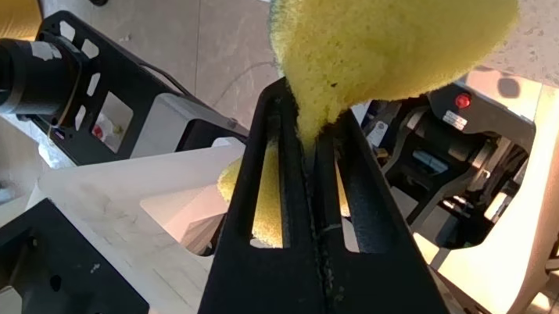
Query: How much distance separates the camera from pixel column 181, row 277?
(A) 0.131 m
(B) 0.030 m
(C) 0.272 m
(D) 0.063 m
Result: C
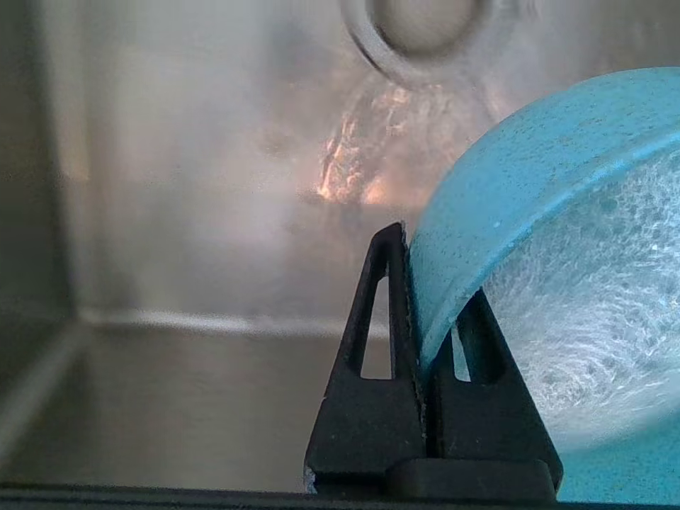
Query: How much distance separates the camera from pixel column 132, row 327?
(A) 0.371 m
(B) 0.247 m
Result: A
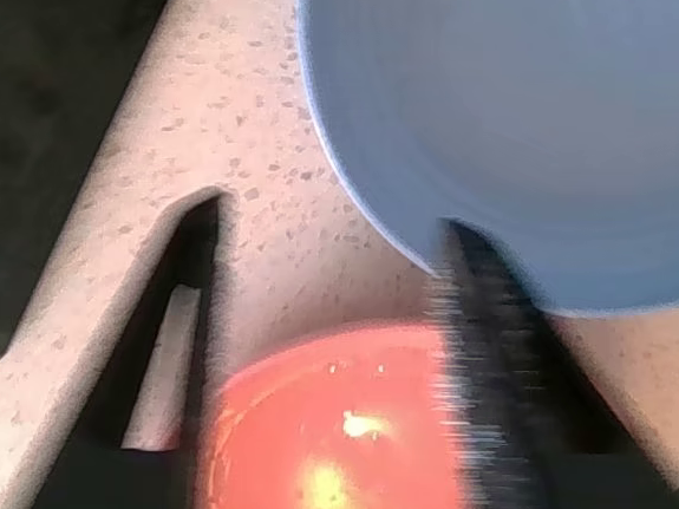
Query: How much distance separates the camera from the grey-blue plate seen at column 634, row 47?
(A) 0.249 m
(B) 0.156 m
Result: A
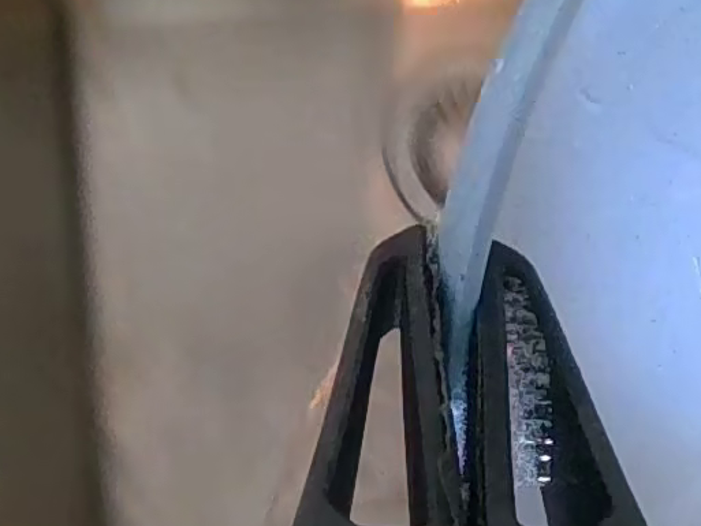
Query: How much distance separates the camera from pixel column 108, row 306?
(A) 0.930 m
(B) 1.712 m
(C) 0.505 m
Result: C
